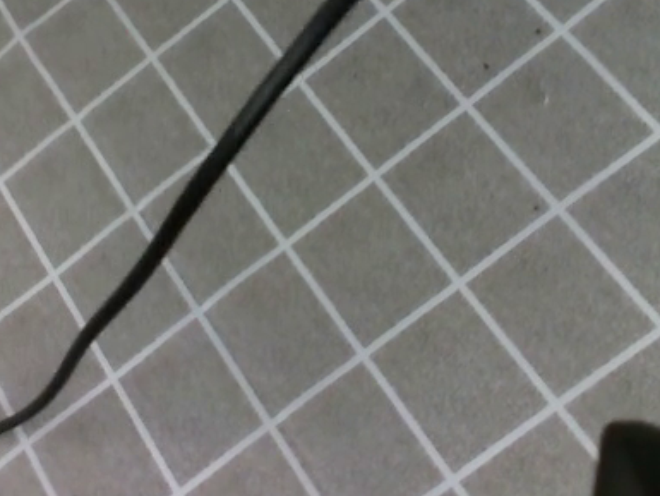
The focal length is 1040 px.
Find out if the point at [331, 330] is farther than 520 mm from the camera no
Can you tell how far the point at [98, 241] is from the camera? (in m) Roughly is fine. 0.34 m
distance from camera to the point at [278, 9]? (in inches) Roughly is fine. 14 in
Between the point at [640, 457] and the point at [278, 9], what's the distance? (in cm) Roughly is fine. 27 cm
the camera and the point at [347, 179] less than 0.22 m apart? no
